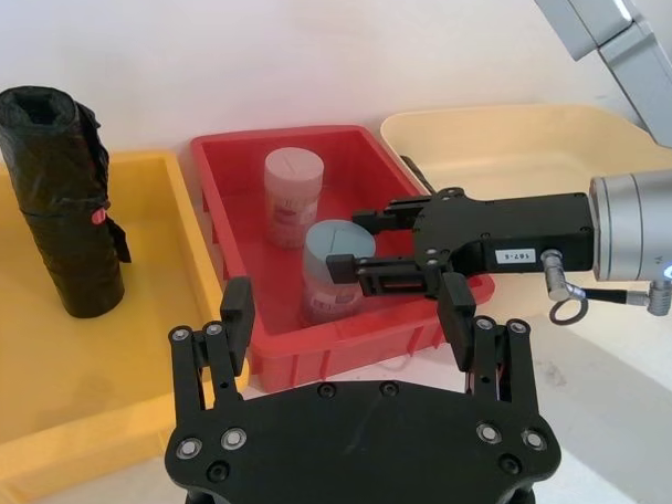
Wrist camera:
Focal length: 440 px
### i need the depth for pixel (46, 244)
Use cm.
Around 27.7 cm.

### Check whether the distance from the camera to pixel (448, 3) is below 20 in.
yes

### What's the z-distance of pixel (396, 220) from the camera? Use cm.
I'd estimate 31.0 cm.

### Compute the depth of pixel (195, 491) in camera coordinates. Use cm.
Around 9.6 cm.

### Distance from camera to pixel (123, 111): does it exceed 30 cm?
yes

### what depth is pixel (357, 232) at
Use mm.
Around 315 mm.

